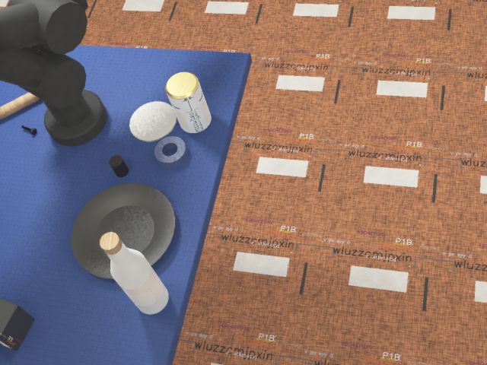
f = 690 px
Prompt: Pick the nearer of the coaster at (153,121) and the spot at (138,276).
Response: spot at (138,276)

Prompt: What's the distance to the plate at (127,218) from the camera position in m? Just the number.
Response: 1.33

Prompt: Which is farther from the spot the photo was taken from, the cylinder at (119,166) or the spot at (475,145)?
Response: spot at (475,145)

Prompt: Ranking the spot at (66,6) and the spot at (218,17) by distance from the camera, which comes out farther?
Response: spot at (218,17)

